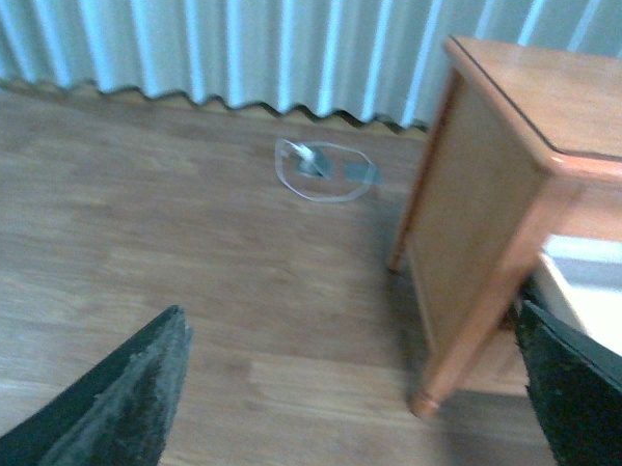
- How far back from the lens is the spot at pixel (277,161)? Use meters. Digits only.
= 1.329
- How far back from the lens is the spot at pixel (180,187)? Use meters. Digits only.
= 1.154
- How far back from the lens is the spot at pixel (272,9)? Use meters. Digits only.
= 1.343
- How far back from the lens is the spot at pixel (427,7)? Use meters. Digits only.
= 1.283
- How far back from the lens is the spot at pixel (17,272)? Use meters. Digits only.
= 0.855
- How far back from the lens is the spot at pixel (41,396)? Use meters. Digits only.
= 0.657
